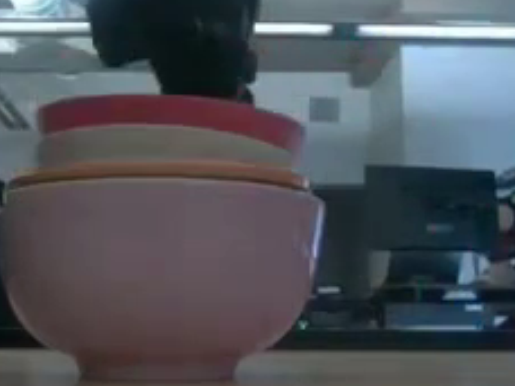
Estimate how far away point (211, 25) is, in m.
0.47
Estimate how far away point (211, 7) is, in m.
0.40
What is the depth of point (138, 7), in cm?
41.3
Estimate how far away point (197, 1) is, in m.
0.40
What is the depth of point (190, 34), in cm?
44.6
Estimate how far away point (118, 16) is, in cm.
48.2
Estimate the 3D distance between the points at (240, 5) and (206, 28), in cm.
5.1
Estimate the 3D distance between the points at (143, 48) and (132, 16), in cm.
3.3
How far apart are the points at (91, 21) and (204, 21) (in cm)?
9.0
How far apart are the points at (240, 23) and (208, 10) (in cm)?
2.0
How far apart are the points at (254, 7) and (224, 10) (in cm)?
10.0
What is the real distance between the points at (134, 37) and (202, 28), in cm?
7.0
